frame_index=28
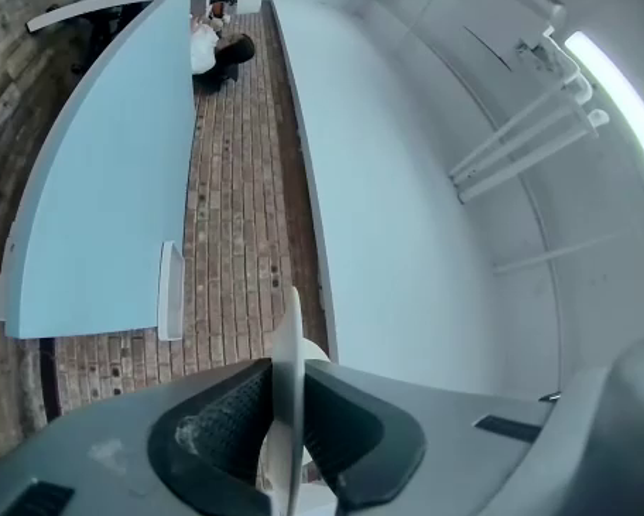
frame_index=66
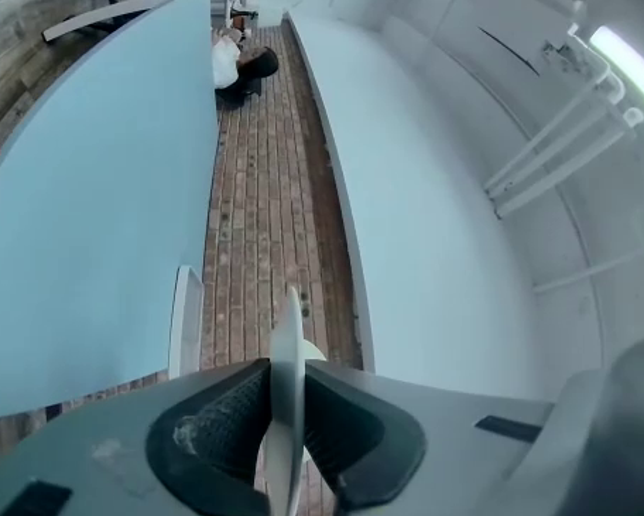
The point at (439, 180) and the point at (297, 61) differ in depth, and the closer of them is the point at (439, 180).
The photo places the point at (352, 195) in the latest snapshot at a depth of 1049 mm.
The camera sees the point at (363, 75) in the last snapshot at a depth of 1691 mm.
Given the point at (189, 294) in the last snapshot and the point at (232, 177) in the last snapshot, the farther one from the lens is the point at (232, 177) in the last snapshot.
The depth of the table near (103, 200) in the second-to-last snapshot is 221 mm.
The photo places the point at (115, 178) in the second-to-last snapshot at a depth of 249 mm.
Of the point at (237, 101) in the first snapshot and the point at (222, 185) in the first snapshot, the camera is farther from the point at (237, 101) in the first snapshot.
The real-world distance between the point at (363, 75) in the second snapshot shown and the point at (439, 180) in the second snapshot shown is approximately 1279 mm.
